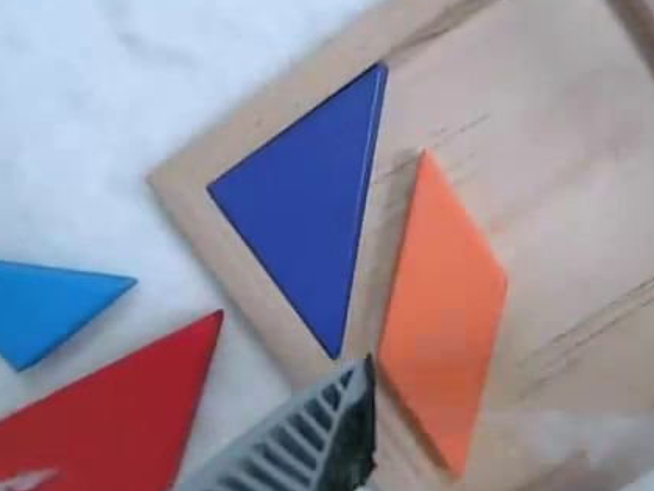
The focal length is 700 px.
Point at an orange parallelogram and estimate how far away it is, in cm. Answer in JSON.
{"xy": [444, 306], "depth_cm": 16.4}
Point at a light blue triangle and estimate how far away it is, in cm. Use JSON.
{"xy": [28, 301], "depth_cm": 16.2}
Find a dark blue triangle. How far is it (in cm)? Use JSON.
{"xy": [305, 212], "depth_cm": 15.8}
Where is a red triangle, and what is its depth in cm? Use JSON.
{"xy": [95, 454], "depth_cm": 16.4}
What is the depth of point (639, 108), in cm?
16.0
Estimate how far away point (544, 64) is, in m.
0.16
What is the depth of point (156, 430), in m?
0.16
